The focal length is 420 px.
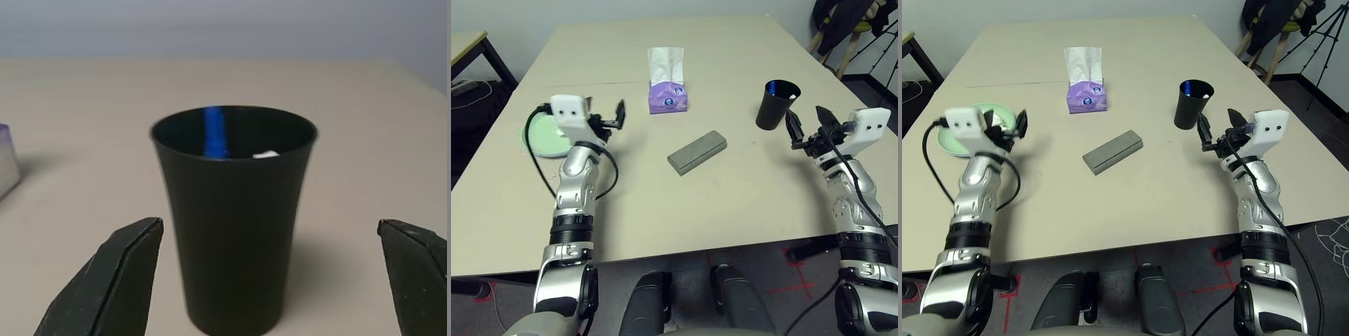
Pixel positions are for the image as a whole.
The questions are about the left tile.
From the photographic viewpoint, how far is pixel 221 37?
4.653ft

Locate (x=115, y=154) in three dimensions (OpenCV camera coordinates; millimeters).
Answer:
(-124, -15, 484)

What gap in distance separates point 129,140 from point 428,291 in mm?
466

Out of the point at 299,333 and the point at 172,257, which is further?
the point at 172,257

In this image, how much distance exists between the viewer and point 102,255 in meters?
0.10

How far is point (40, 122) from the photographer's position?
596mm

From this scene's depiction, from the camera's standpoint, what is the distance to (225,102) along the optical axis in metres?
0.69

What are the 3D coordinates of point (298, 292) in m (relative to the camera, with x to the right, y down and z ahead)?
(0.049, 0.081, 0.266)

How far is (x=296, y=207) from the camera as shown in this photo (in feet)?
0.70

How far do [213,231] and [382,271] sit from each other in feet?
0.50

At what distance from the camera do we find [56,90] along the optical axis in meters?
0.77

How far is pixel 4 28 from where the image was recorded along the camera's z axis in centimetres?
144.8

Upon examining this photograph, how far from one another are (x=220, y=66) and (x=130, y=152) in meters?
0.55

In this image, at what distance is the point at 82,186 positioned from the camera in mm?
410

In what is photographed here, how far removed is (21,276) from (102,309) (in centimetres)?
23.5

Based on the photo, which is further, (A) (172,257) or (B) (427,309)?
(A) (172,257)

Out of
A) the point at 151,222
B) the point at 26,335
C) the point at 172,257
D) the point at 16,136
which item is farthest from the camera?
the point at 16,136
